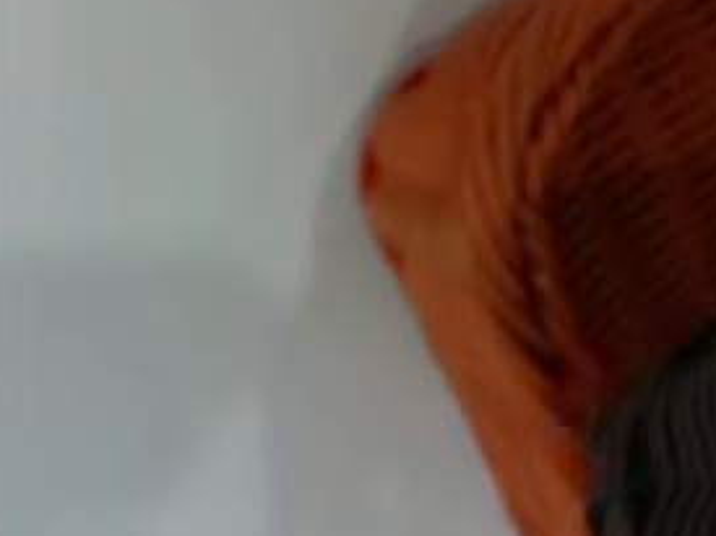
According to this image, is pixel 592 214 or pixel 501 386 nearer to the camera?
pixel 501 386

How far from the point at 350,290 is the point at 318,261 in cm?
1.1

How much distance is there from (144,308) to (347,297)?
4.6 cm

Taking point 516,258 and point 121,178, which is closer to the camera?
point 516,258

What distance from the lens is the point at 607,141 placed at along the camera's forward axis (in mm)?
359

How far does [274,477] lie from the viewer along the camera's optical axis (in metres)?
0.34

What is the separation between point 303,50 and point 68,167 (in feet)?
0.18

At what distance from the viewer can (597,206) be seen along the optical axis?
360mm

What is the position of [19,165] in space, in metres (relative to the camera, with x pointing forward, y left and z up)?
(0.301, 0.063, 0.019)

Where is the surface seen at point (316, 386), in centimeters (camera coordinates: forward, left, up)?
(34.4, 0.9, -2.6)

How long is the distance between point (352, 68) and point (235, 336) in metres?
0.06

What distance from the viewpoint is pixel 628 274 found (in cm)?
36.9

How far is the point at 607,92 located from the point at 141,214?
112 mm

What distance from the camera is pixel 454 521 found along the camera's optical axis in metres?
0.37

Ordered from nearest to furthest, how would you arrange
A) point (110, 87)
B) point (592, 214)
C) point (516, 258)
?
point (516, 258) < point (110, 87) < point (592, 214)

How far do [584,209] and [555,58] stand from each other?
11.7 cm

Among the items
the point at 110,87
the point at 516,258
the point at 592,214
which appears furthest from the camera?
the point at 592,214

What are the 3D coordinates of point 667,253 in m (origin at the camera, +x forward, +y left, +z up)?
(0.375, -0.074, 0.003)

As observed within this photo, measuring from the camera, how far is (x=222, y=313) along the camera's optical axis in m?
0.33

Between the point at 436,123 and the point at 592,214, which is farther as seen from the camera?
the point at 592,214

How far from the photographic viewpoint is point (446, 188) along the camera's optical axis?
0.859 feet

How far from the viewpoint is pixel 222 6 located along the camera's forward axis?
1.029ft

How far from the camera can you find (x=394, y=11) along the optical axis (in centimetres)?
33.3
